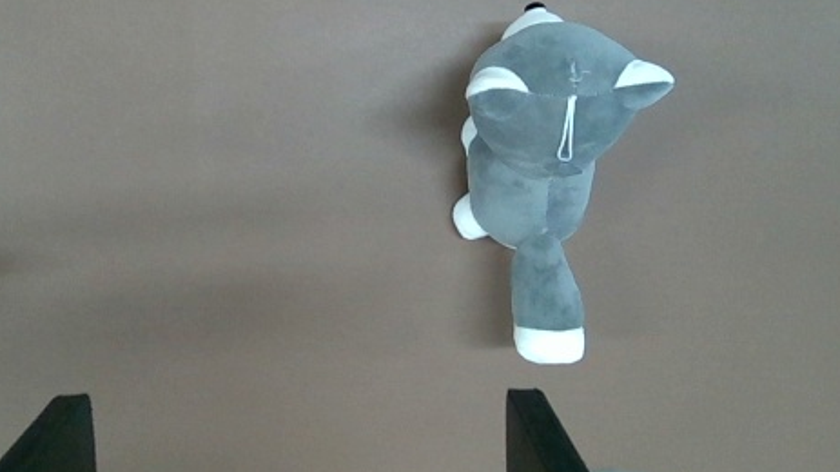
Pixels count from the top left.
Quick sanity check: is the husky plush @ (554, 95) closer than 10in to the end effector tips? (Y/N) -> N
